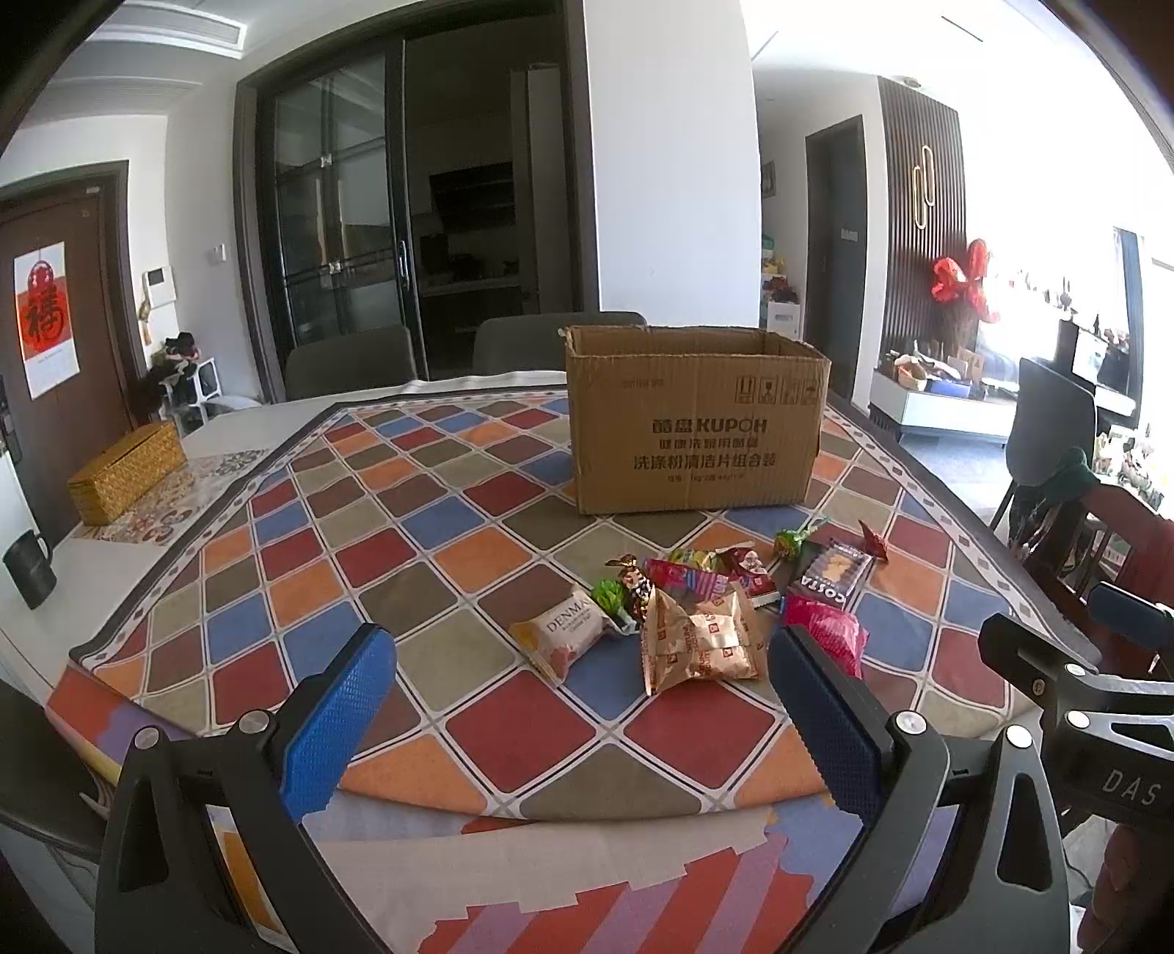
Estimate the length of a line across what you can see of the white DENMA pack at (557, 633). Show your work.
Actual size ≈ 5.5 cm
Endpoints: (530, 660), (592, 601)
Apparent size = √((592 - 530)² + (660 - 601)²) = 86 px
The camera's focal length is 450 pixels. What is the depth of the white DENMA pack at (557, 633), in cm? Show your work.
Depth = focal length × actual size / apparent size = 450 × 5.5 / 86 = 28.8 cm
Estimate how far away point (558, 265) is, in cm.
156.9
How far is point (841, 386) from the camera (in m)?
2.910
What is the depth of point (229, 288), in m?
1.412
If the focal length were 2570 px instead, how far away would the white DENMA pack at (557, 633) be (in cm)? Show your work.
Depth = focal length × actual size / apparent size = 2570 × 5.5 / 86 = 164.4 cm
